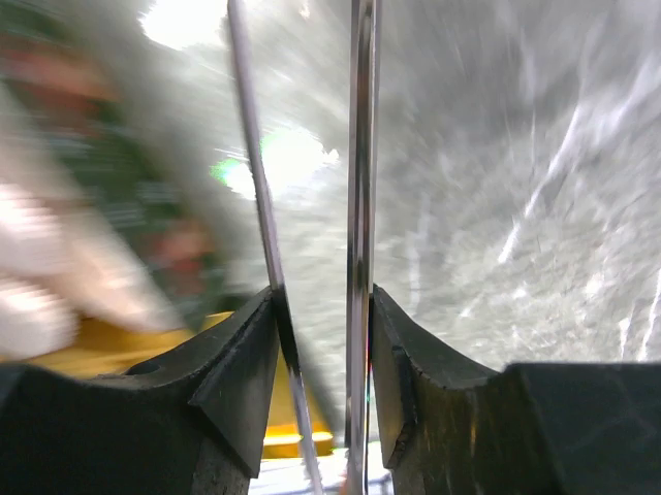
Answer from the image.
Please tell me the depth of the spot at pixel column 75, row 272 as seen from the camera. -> The camera is 0.204 meters from the spot at pixel column 75, row 272.
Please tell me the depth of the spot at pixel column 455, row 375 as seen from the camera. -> Maybe 0.069 meters.
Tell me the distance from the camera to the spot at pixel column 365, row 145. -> 0.174 meters from the camera.
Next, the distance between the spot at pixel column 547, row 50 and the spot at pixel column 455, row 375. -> The distance is about 0.134 meters.
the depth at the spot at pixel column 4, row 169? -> Around 0.161 meters.
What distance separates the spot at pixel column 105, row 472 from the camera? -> I'd estimate 0.046 meters.
